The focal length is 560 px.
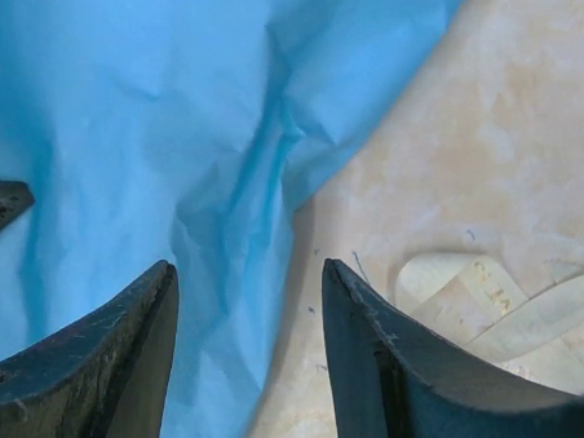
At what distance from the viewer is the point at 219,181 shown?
299 mm

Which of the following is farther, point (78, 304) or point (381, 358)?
point (78, 304)

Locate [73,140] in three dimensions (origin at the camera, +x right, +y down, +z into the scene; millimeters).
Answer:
(-112, -40, 277)

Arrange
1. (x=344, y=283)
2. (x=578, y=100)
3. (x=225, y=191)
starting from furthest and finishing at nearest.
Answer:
(x=578, y=100) → (x=225, y=191) → (x=344, y=283)

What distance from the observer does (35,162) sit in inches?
10.93

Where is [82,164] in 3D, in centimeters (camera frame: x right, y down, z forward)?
(-10.7, -2.8, 27.8)

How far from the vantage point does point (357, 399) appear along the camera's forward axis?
0.331 feet

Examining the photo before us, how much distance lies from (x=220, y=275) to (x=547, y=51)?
0.233 m

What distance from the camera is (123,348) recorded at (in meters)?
0.090

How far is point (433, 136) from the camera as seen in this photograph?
33.9 centimetres

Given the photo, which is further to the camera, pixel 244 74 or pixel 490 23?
pixel 490 23

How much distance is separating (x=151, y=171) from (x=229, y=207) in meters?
0.048

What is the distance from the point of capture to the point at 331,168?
0.339m

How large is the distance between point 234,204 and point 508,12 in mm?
204

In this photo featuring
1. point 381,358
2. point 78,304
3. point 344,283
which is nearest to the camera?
point 381,358

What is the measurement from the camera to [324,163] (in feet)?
1.085

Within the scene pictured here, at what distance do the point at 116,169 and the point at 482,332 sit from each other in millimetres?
218

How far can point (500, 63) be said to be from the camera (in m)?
0.337

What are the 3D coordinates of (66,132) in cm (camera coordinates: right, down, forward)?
(-11.5, -4.4, 27.6)

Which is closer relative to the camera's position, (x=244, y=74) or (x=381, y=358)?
(x=381, y=358)

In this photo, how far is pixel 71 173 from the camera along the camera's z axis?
0.907ft

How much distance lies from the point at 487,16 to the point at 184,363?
0.274 metres

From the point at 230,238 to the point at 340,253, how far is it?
70mm
